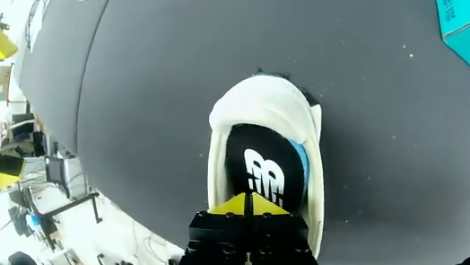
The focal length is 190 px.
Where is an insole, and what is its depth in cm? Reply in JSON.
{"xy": [263, 162], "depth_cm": 11.7}
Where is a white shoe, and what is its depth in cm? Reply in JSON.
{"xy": [281, 168], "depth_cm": 11.4}
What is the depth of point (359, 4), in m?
0.162
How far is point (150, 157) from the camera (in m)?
0.231
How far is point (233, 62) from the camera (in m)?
0.198
